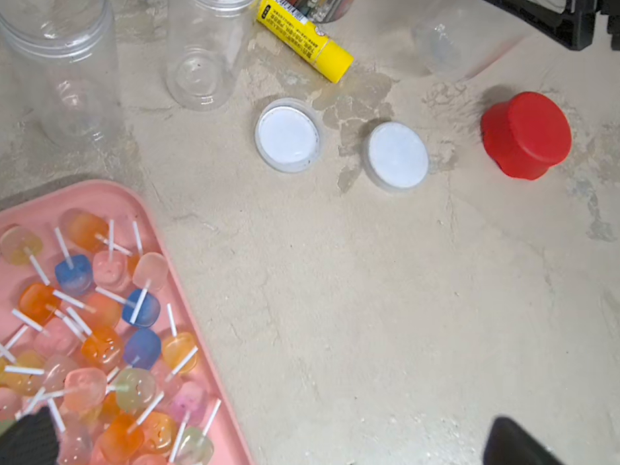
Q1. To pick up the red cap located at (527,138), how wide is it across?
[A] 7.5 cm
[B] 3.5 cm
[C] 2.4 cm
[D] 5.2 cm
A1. A

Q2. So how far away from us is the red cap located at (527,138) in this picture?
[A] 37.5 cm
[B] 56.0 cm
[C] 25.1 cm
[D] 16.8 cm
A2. A

